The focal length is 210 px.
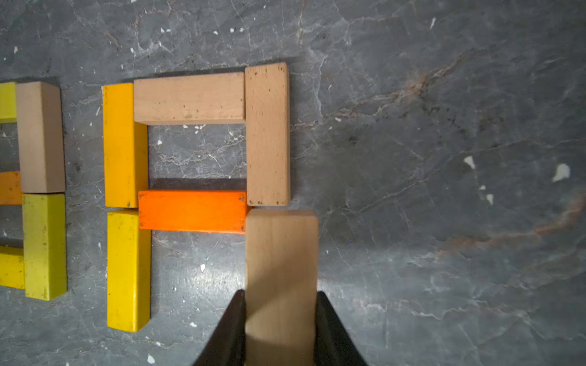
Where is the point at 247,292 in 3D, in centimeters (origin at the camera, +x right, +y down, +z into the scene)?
(-1.3, 4.0, 7.9)

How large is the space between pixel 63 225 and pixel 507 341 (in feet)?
1.175

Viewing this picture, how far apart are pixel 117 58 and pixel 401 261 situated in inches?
10.75

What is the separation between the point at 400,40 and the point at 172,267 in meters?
0.234

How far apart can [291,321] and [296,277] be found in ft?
0.051

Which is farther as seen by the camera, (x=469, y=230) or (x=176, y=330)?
(x=176, y=330)

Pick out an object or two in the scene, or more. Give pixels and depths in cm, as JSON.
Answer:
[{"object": "tan wooden block", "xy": [281, 250], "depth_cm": 8.0}]

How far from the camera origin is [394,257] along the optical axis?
141 millimetres

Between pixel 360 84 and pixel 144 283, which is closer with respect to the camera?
pixel 360 84

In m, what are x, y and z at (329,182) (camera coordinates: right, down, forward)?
(0.034, -0.001, 0.147)

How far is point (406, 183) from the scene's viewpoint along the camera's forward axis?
0.138 metres

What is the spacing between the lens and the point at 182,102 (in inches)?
5.94

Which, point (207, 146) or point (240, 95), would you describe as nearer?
point (240, 95)

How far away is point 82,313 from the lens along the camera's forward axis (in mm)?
195

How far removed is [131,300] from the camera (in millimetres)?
166

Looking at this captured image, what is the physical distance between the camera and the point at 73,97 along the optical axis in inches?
7.38

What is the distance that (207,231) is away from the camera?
0.501 feet

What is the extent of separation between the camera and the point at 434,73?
0.133 metres
